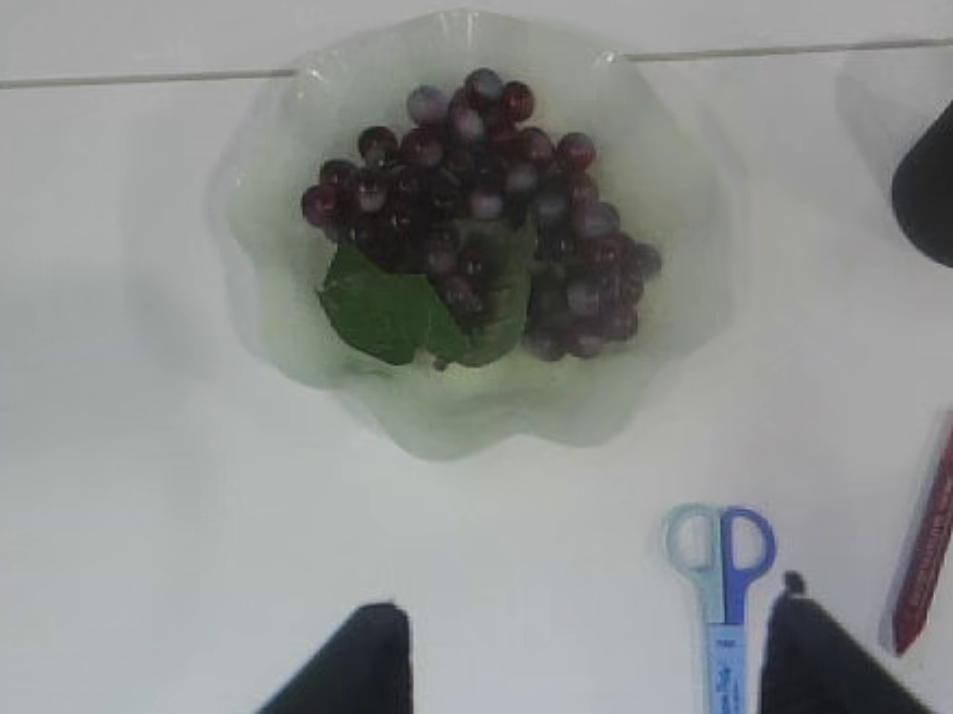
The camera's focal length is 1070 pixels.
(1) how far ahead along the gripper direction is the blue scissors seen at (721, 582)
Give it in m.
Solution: 0.330m
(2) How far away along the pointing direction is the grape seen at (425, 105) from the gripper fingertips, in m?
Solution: 0.389m
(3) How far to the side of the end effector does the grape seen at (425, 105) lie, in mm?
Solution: left 69mm
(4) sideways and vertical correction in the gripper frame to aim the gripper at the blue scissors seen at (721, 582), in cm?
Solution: right 6.6cm; down 18.6cm
